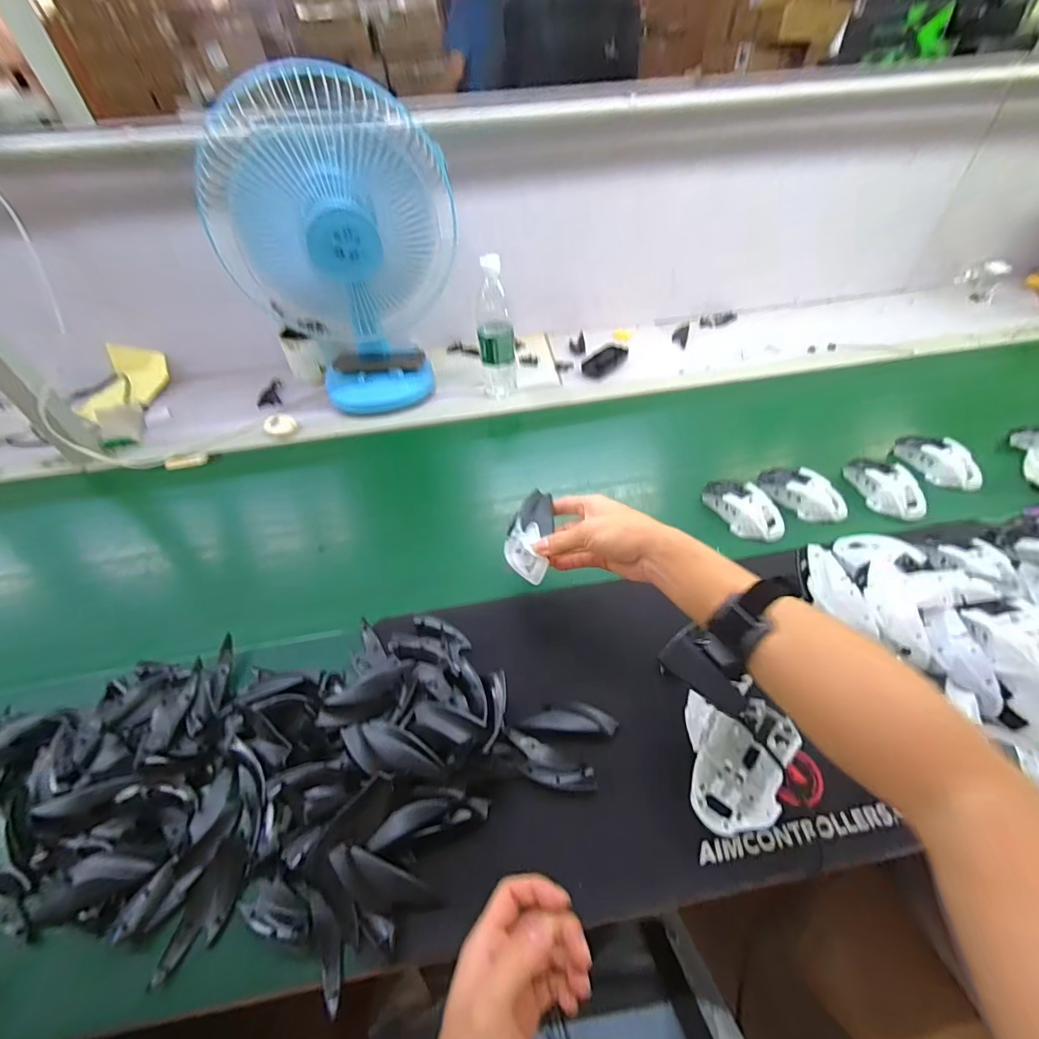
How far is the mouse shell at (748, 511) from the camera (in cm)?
63.1
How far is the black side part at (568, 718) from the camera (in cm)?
45.4
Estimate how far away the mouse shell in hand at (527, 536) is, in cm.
48.5
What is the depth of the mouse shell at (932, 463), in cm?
67.5
